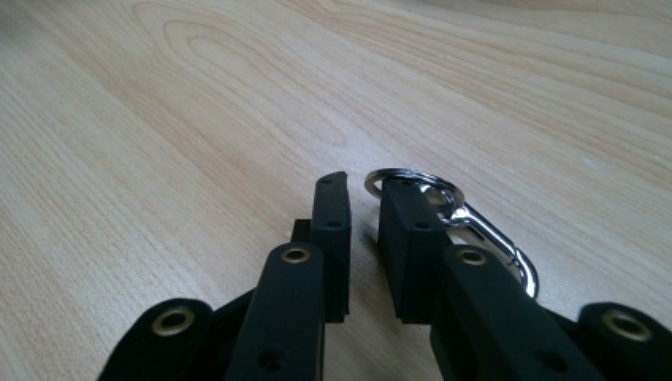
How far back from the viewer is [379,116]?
138 millimetres

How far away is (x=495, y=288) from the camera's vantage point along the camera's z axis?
6.0 centimetres

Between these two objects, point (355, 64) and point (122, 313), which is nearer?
point (122, 313)

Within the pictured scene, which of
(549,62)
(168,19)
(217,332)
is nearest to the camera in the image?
(217,332)

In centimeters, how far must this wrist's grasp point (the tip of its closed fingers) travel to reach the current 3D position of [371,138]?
3.4

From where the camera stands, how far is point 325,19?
0.169m

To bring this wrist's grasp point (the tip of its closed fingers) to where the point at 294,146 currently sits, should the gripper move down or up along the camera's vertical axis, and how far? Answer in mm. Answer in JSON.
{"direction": "up", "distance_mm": 23}

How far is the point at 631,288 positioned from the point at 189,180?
149 mm

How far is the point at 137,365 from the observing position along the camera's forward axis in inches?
1.94

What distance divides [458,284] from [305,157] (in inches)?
3.25

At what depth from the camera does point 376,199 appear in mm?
114

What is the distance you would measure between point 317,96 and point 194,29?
8.3 cm

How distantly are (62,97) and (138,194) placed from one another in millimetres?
75

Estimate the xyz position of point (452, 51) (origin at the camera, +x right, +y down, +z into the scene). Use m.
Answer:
(0.052, -0.061, 0.152)

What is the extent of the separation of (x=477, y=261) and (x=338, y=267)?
29 millimetres

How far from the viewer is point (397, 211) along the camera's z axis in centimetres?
8.1

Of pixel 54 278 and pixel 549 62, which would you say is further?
pixel 549 62

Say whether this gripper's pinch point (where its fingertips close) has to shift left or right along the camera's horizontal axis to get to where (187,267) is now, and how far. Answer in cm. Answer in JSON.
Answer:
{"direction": "left", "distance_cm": 5.8}

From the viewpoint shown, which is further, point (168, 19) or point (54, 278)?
point (168, 19)

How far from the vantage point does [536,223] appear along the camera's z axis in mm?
112

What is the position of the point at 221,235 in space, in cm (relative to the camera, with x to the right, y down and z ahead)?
(-3.9, 1.6, 11.9)

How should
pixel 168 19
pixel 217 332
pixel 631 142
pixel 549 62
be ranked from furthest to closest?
pixel 168 19, pixel 549 62, pixel 631 142, pixel 217 332

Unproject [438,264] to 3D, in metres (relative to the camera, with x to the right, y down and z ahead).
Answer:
(0.022, 0.015, 0.072)

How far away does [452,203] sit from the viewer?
0.322ft

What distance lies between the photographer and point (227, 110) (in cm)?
14.6

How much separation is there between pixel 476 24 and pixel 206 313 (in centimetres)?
16.5

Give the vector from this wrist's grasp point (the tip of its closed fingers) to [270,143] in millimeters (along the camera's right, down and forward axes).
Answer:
(-35, -25, 24)
